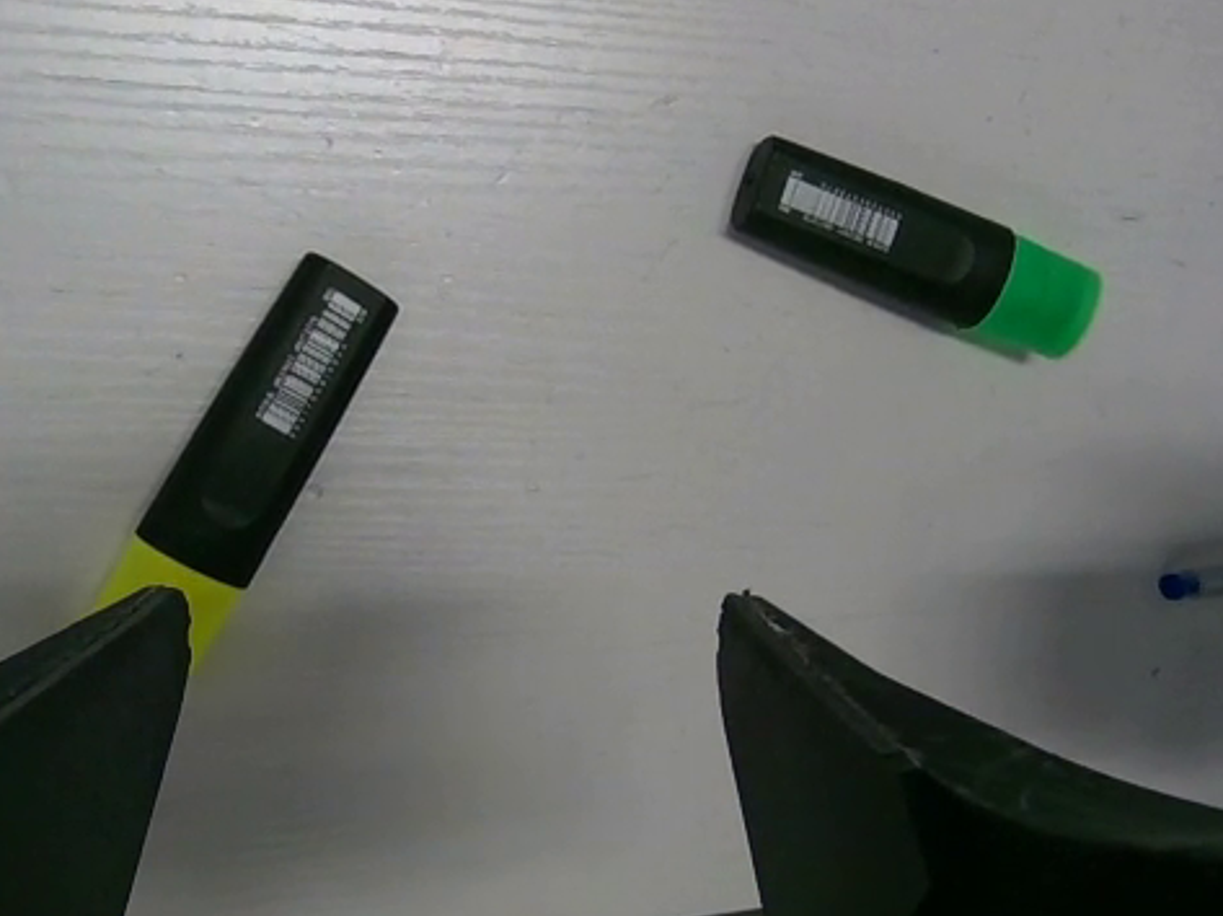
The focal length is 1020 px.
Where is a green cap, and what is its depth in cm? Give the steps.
Location: (1048, 306)
Endpoints: (1019, 351), (1065, 256)
Span in the image = sqrt((1065 - 1019)**2 + (351 - 256)**2) = 106 px
Physical span ~ 2.6 cm
Distance from the camera = focal length * physical span / span in the image = 1020 * 2.6 / 106 = 25.0 cm
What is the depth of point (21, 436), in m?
0.22
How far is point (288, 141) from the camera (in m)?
0.22
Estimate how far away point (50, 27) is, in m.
0.20
